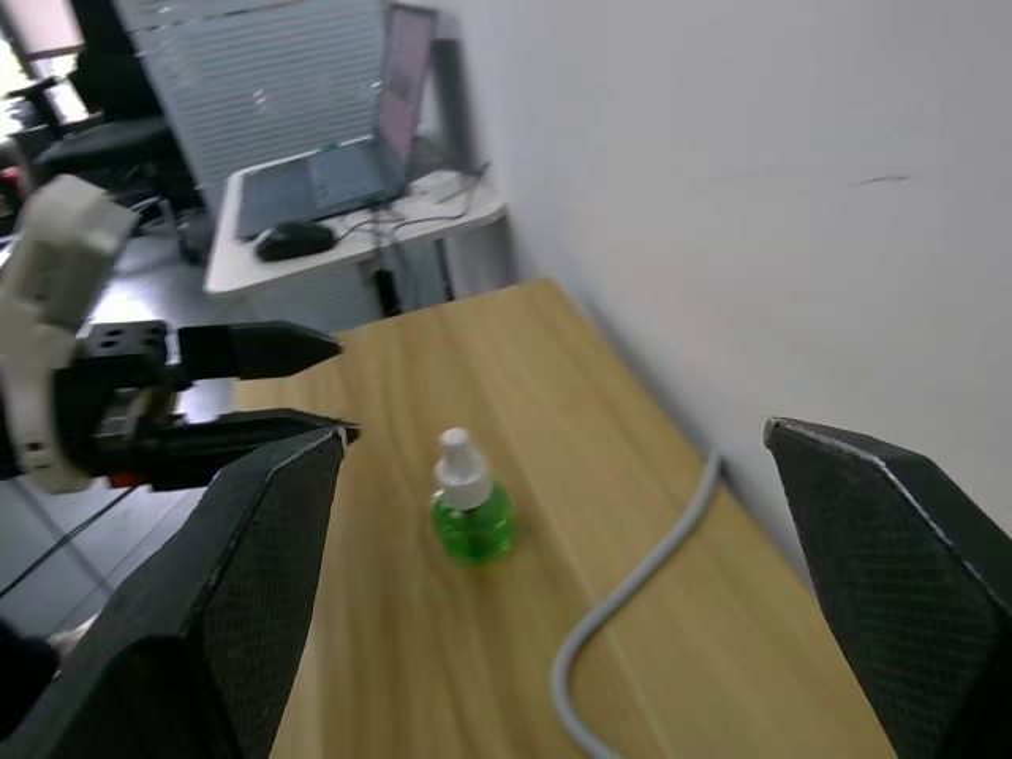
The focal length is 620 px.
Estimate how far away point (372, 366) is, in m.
0.497
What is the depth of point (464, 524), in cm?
32.3
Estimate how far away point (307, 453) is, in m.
0.090
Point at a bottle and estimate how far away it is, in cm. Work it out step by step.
Position in the image: (472, 506)
Opposite edges: (432, 512), (493, 482)
Span in the image = √((493 - 432)² + (512 - 482)²) = 68 px
Physical span ≈ 3.6 cm
Distance from the camera = focal length × physical span / span in the image = 620 × 3.6 / 68 = 32.8 cm
